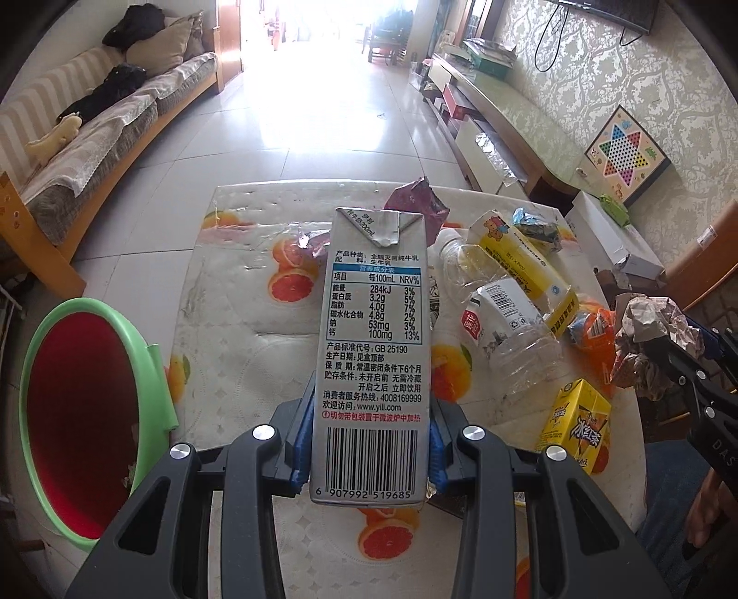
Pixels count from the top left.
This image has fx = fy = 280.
Prompt: What's the distance from my viewpoint to the grey milk carton located at (372, 350)?
Response: 9.1 cm.

Prompt: What distance is point (258, 416) from the camera at?
Response: 19.6 cm.

Prompt: Camera-to-point (502, 153) range?
Response: 79.8 cm.

Prompt: Give me the range from the camera to point (477, 375).
Response: 23.7 cm.

